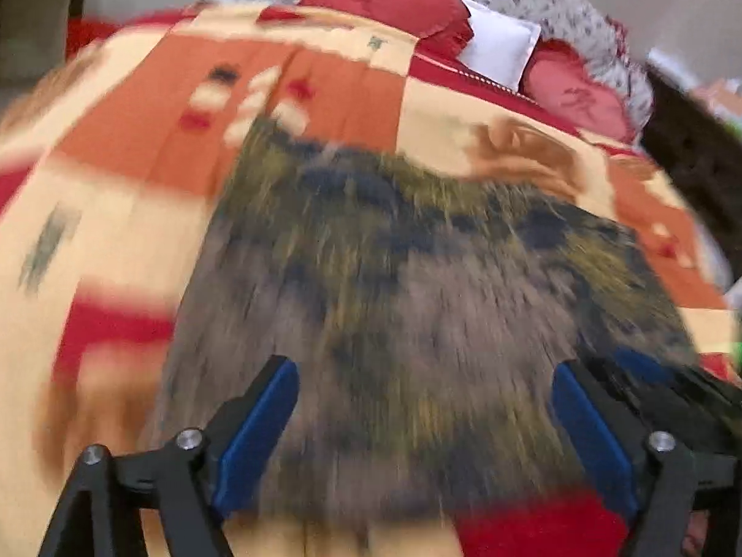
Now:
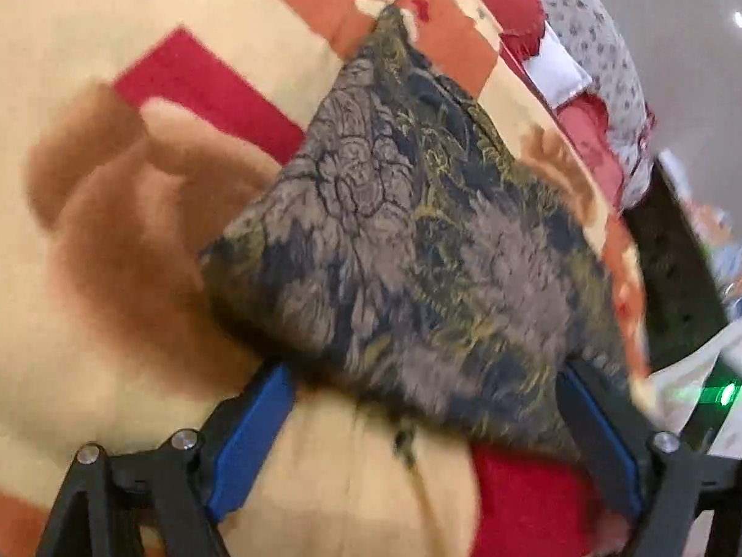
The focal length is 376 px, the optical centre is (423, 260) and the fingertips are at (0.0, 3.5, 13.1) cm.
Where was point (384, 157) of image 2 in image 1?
[264, 306]
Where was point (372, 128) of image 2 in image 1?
[242, 286]
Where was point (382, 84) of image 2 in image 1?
[246, 229]
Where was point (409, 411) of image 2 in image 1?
[358, 517]
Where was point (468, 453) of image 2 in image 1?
[450, 525]
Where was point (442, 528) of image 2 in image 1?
out of view
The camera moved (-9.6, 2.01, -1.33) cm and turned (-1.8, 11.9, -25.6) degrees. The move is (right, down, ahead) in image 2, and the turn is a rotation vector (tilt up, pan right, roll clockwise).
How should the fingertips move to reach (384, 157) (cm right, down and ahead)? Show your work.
Same point in image 1: (264, 306)
Lens distortion: small
Corrected for the turn = (264, 306) rotated by (1.8, -11.9, 25.6) degrees = (162, 199)
Parallax in x = 162 - 384 = -222 px
Pixels from centre = 162 - 423 = -261 px
Depth = (focal length · move right - pixels from centre · move ahead) / parallax = (376 · (-9.6) - (-261) · (-1.33)) / (-222) = (-3609.6 - 347.13) / (-222) = -3956.73 / (-222) = 17.8 cm
Right of the camera = (x - centre x) · depth / focal length = (384 - 423) · 17.8 / 376 = -1.8 cm
Down from the camera = (y - centre y) · depth / focal length = (157 - 260) · 17.8 / 376 = -4.9 cm
Offset = (right, down, depth) - fingertips = (-1.8, -4.9, 17.8) - (0.0, 3.5, 13.1) = (-1.8, -8.4, 4.7) cm
Between the fingers? no
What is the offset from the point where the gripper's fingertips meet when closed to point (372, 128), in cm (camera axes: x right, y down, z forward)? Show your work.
Same point in image 1: (242, 286)
Lens distortion: noticeable, but triangulation still works here
Corrected for the turn = (242, 286) rotated by (1.8, -11.9, 25.6) degrees = (146, 167)
Parallax in x = 146 - 372 = -226 px
Pixels from centre = 146 - 423 = -277 px
Depth = (focal length · move right - pixels from centre · move ahead) / parallax = (376 · (-9.6) - (-277) · (-1.33)) / (-226) = (-3609.6 - 368.41) / (-226) = -3978.01 / (-226) = 17.6 cm
Right of the camera ≈ -2.5 cm
Down from the camera ≈ -6.5 cm
Offset = (right, down, depth) - fingertips = (-2.5, -6.5, 17.6) - (0.0, 3.5, 13.1) = (-2.5, -10.0, 4.5) cm
Between the fingers? no
